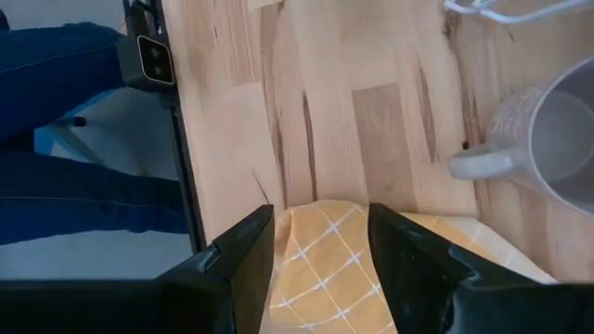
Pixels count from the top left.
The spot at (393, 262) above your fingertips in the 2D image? No.
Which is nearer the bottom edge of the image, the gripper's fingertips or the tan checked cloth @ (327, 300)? The tan checked cloth @ (327, 300) is nearer the bottom of the image than the gripper's fingertips.
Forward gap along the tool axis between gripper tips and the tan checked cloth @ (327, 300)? Still 93 mm.
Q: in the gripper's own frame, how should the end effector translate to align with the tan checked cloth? Approximately 14 mm right and 130 mm down.
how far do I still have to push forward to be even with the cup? 152 mm in the pointing direction.
